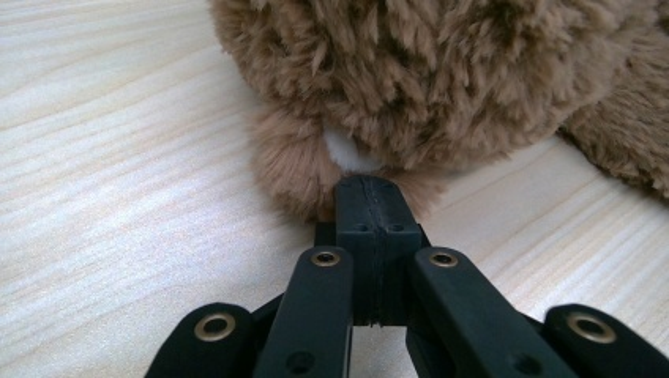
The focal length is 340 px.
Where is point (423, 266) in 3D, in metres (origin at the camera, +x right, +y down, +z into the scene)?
(0.017, 0.015, 0.067)

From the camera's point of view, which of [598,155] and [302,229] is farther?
[598,155]

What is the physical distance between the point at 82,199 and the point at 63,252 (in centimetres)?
1.8

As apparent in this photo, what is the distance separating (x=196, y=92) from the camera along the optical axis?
137 millimetres

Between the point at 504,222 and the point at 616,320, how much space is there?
2.83 inches

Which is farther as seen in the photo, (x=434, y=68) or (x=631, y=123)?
(x=631, y=123)

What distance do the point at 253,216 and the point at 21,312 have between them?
2.53 inches

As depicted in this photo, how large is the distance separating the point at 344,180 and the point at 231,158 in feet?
0.157

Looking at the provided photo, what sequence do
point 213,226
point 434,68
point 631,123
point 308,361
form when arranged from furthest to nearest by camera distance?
point 631,123
point 213,226
point 434,68
point 308,361

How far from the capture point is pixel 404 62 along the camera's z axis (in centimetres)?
8.4

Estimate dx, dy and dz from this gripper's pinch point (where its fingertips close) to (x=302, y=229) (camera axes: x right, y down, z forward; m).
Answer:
(-0.019, 0.004, -0.010)

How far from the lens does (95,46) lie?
0.467 ft

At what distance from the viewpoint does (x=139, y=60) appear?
0.465 ft

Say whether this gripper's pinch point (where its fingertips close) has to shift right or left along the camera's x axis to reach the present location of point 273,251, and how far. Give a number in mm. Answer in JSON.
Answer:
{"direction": "left", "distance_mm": 29}

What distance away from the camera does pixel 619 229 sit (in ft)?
0.428

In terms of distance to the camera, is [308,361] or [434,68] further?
[434,68]

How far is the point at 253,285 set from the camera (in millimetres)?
101

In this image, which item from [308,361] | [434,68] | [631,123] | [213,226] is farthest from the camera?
[631,123]

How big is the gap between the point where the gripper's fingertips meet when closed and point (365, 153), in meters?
0.024

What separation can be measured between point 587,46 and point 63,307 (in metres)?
0.149

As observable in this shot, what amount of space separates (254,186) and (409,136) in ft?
0.180

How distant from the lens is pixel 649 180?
0.142 meters

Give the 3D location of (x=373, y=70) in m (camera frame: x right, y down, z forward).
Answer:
(0.010, -0.030, 0.086)

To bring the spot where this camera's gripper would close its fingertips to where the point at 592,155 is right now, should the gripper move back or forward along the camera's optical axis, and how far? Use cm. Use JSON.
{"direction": "forward", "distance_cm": 3.4}

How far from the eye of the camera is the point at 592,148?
147 millimetres

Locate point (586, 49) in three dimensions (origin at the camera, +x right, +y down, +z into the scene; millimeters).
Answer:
(61, -34, 82)

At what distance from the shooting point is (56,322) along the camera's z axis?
89 millimetres
